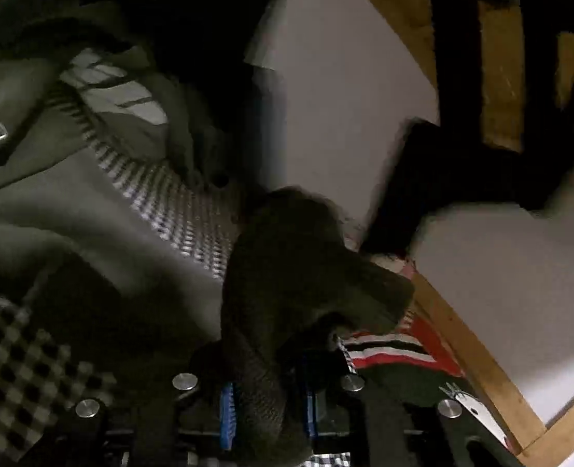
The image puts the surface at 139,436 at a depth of 5.7cm.
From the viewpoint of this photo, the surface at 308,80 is 112.8cm away.
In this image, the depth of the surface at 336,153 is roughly 127.9cm.
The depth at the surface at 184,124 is 46.8cm.
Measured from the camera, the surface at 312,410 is 7.4cm away.
